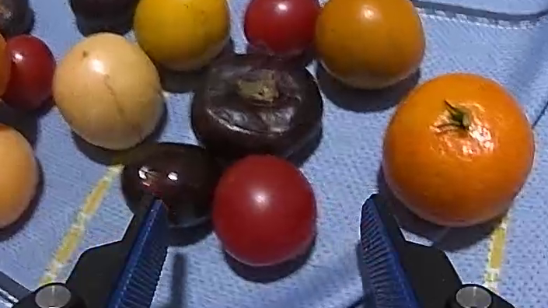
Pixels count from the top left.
Question: To switch this shot from landscape to portrait, suppose you rotate it a quarter turn to the left, counterclockwise. Would the large orange at [458, 139] then sit below or above the red tomato at [264, 199]?
[A] below
[B] above
Answer: [B]

Question: After rotating the image a quarter turn to the left, would the large orange at [458, 139] sit above or below the red tomato at [264, 199]?
[A] below
[B] above
Answer: [B]

Question: Reading the image line by line, starting at the top like a page of text, which of the red tomato at [264, 199] or the large orange at [458, 139] comes later?
[A] the large orange
[B] the red tomato
Answer: [B]

